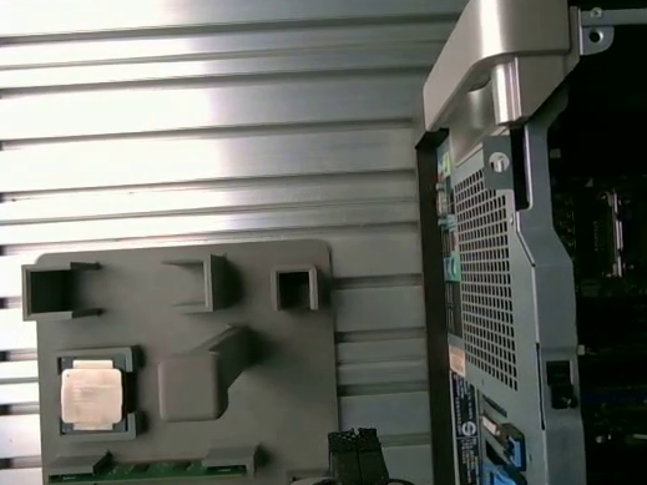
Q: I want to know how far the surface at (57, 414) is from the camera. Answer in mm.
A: 357 millimeters
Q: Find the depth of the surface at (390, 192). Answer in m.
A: 0.375 meters
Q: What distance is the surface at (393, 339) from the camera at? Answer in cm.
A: 36.9 centimeters
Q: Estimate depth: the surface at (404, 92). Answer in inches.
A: 14.9 inches
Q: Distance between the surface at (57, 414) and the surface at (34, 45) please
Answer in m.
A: 0.280 meters
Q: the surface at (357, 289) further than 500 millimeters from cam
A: No
